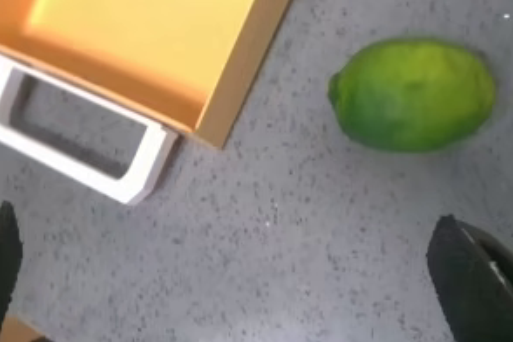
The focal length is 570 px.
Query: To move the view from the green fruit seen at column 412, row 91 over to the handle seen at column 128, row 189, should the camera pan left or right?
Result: left
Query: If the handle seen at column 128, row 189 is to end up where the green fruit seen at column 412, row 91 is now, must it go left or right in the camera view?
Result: right
